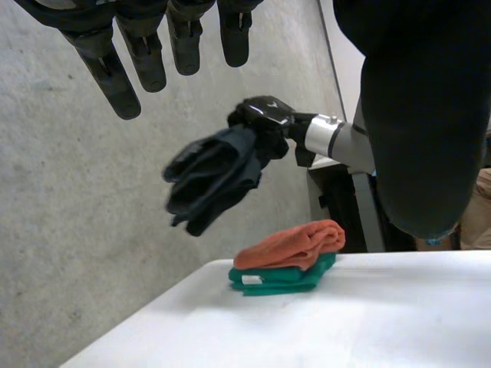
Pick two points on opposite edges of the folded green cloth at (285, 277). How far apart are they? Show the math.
Real size ≈ 22.3 cm
Edges: (231, 285), (326, 271)
Apparent size = √((326 − 231)² + (285 − 271)²) = 96 px
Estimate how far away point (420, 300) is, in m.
0.487
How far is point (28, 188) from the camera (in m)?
0.605
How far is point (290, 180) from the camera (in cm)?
160.1
